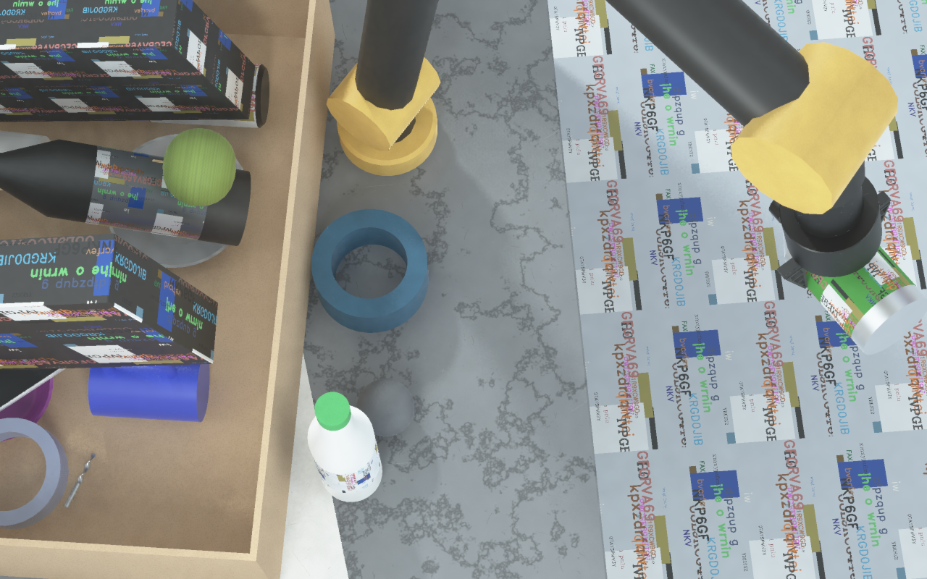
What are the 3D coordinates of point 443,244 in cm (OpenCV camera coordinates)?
(-2.0, -4.6, 172.2)

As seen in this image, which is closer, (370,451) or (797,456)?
(370,451)

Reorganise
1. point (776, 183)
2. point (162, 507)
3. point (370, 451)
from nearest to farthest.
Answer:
1. point (776, 183)
2. point (370, 451)
3. point (162, 507)

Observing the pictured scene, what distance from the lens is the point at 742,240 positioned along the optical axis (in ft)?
8.389

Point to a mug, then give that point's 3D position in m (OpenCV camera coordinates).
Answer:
(150, 391), at (-0.300, 0.098, 1.601)

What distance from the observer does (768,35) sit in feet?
3.652

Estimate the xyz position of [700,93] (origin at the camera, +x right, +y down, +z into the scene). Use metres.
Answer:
(0.374, -0.309, 2.641)

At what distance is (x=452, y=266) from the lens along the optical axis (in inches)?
67.47

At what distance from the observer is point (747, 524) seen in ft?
7.908

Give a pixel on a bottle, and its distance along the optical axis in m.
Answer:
(344, 449), 1.477 m

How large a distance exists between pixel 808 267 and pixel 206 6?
0.759 m

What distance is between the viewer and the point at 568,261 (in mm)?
1714

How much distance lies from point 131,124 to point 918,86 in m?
1.390

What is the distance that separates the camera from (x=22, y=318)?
1.409 metres

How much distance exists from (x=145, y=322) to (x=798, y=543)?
128.4 centimetres

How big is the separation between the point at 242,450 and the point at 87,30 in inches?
17.01

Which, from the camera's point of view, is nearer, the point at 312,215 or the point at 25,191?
the point at 25,191

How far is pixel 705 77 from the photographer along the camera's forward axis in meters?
1.121

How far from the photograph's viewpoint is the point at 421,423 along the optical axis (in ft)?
5.442
